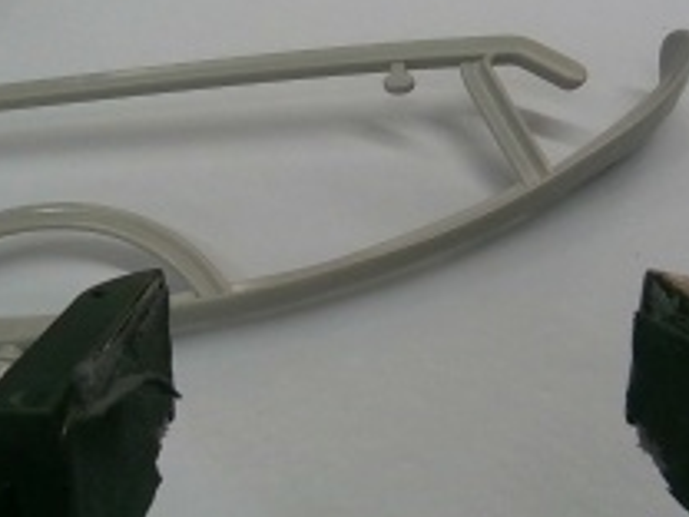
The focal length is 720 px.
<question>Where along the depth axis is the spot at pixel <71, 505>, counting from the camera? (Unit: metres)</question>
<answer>0.068 metres</answer>
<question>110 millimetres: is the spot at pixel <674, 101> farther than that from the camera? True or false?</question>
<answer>true</answer>
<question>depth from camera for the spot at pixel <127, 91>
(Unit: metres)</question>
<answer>0.274 metres</answer>
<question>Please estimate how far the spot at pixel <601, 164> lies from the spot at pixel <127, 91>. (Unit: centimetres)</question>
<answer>17.3 centimetres</answer>
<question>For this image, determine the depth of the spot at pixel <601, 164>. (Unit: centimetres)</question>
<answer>23.6 centimetres</answer>
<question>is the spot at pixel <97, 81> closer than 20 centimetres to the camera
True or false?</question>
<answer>false</answer>
